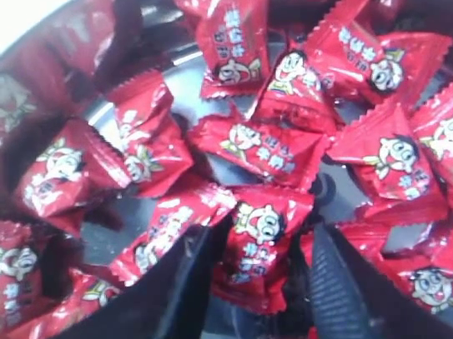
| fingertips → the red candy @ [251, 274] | 9 mm |
